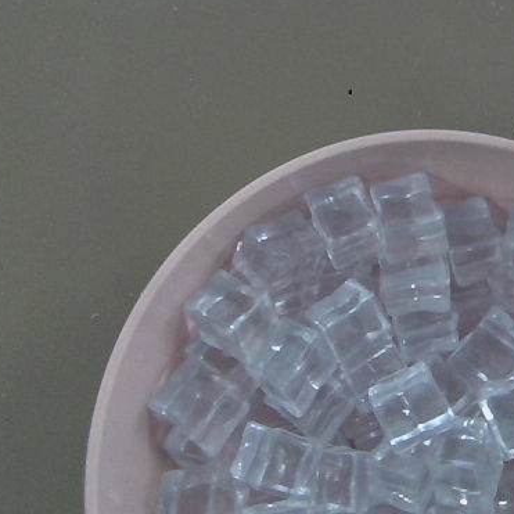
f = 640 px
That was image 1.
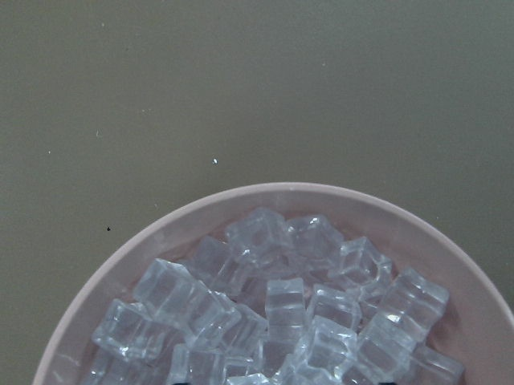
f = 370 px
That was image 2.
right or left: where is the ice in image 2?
left

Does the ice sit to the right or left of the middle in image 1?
right

